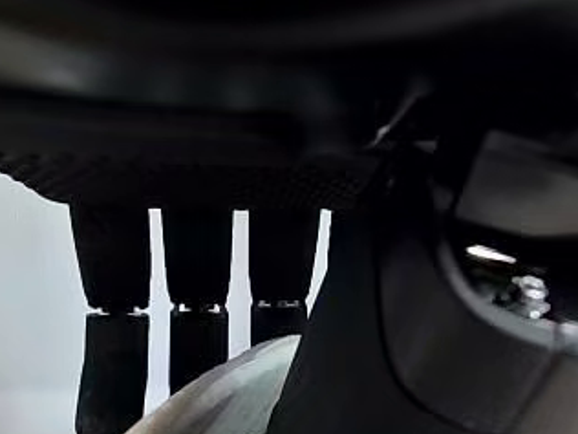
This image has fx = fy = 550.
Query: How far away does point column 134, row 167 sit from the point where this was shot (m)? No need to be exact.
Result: 0.08 m
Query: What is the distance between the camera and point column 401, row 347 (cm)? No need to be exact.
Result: 6 cm
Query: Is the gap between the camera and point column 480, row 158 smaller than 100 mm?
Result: yes
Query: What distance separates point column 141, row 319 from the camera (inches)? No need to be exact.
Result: 6 in
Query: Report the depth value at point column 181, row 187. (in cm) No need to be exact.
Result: 9 cm
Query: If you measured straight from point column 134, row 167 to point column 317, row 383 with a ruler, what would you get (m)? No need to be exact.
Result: 0.04 m
